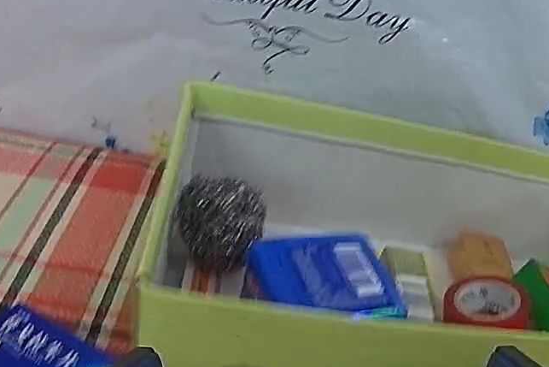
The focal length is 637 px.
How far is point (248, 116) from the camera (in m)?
0.35
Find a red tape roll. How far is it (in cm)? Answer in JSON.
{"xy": [486, 302], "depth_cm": 32.1}
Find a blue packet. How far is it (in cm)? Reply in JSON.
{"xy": [324, 273], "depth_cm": 26.5}
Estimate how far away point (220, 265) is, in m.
0.30
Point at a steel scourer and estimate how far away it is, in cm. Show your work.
Location: (220, 213)
Edges: (199, 273), (234, 177)
Size in the image = √((234 − 199)² + (273 − 177)²) = 102 px
Actual size ≈ 5.3 cm
Depth = focal length × actual size / size in the image = 637 × 5.3 / 102 = 33.1 cm
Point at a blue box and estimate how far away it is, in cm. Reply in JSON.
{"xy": [34, 349], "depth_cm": 25.1}
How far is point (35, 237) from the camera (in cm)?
34.0
